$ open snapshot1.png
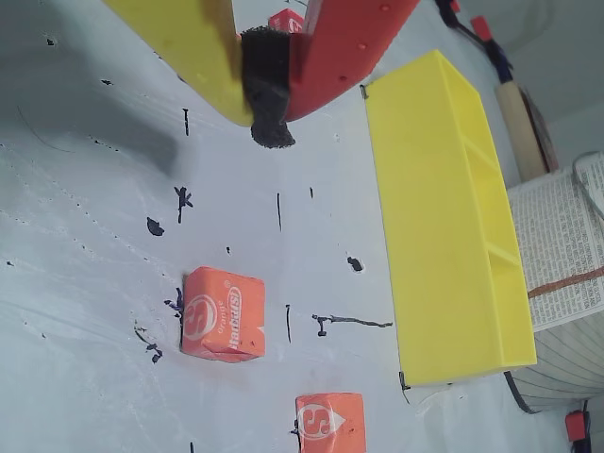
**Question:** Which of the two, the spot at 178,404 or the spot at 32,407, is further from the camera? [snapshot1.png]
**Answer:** spot at 178,404

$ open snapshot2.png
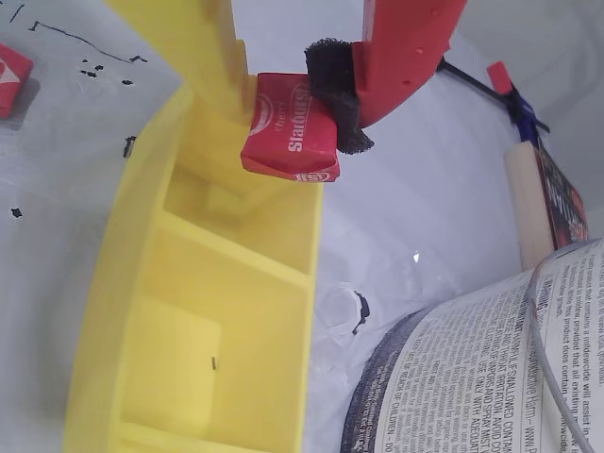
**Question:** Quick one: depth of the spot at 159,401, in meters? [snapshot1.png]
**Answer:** 0.126

